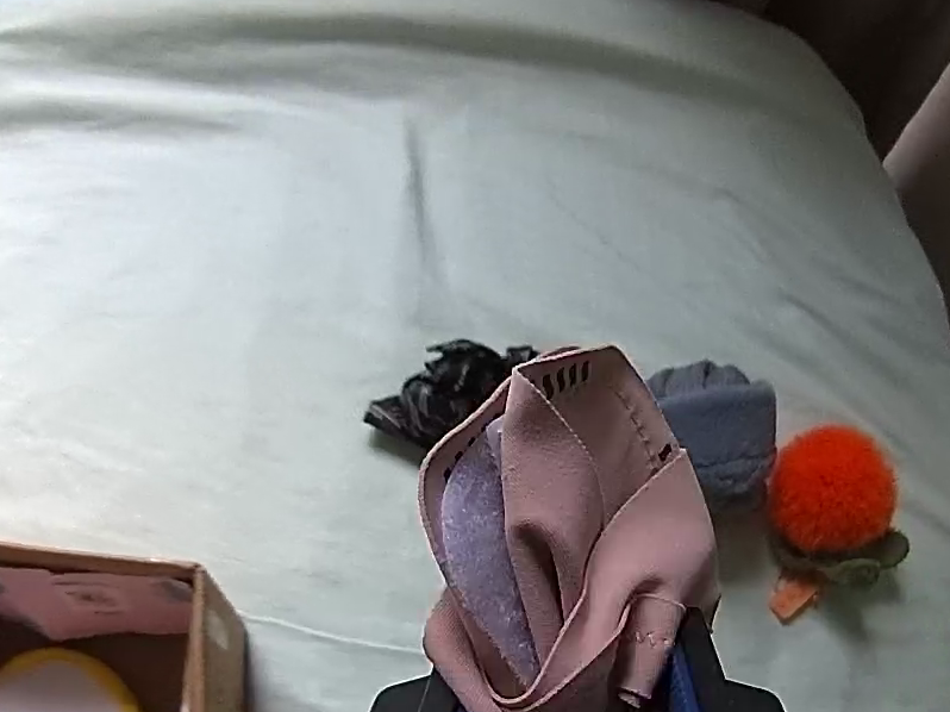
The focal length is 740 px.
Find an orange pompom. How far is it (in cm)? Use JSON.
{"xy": [832, 483], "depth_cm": 35.6}
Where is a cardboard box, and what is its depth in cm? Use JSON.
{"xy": [19, 597], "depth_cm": 23.2}
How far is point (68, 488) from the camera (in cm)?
30.9
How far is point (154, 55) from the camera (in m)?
0.419
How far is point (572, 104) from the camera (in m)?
0.504
